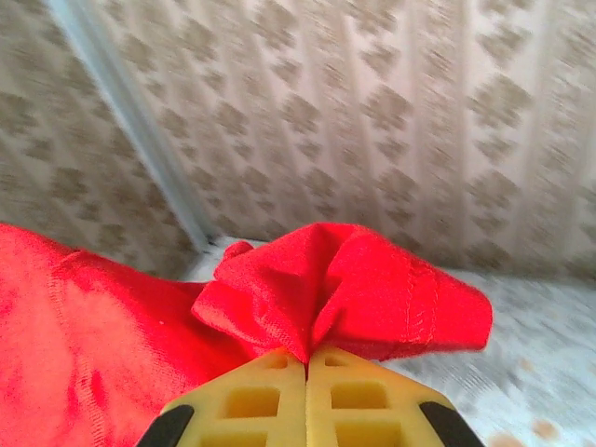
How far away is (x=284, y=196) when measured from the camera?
0.727 meters

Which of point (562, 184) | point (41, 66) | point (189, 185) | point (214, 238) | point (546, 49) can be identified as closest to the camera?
point (546, 49)

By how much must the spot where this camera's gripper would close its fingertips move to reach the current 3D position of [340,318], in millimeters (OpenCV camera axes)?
(9, -11, 2)

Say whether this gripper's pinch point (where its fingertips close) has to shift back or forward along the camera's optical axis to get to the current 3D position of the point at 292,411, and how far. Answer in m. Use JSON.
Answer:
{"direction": "back", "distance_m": 0.032}

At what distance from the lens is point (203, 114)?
2.193ft

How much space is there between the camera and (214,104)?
0.642 metres

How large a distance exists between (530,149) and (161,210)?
28.08 inches

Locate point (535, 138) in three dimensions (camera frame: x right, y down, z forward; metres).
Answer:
(0.296, -0.107, 0.455)

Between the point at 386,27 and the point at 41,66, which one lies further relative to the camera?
the point at 41,66

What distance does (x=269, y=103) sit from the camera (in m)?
0.591

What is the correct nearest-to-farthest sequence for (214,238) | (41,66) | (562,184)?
1. (562,184)
2. (41,66)
3. (214,238)

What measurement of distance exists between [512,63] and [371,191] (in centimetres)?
27.7

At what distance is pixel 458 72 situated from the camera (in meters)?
0.442

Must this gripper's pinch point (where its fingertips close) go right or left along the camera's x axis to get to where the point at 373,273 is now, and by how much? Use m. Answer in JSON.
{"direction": "right", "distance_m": 0.020}

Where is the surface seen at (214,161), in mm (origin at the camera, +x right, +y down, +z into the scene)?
(-177, -126, 746)

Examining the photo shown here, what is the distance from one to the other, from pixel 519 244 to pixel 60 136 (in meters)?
0.782

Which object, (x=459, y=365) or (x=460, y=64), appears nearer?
(x=460, y=64)

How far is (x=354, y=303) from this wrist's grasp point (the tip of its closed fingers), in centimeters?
2.0

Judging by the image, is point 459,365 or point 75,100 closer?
point 459,365

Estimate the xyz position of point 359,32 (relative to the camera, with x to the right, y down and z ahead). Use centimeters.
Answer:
(7.5, -24.3, 45.9)

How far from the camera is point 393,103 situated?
50.4 cm

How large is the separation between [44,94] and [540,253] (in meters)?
0.839

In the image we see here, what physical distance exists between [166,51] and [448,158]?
487 millimetres

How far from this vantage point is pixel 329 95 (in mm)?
537

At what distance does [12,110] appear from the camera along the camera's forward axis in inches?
21.86

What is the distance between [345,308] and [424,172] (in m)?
0.504

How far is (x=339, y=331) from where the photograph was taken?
0.095 m
